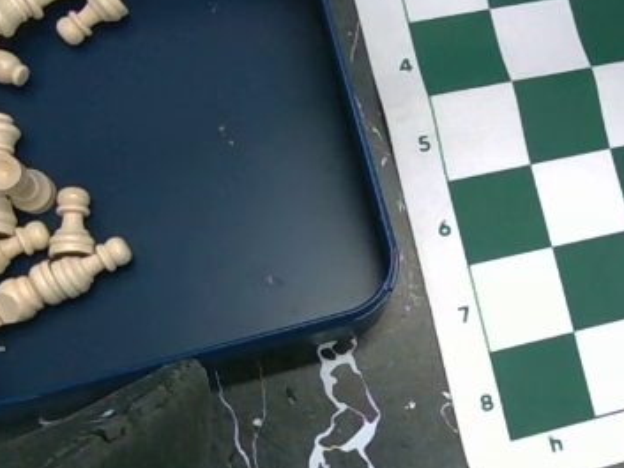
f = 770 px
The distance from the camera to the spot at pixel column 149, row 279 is 0.32 metres.
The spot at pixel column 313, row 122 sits 0.33 metres from the camera.
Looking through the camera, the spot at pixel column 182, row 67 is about 0.34 metres away.
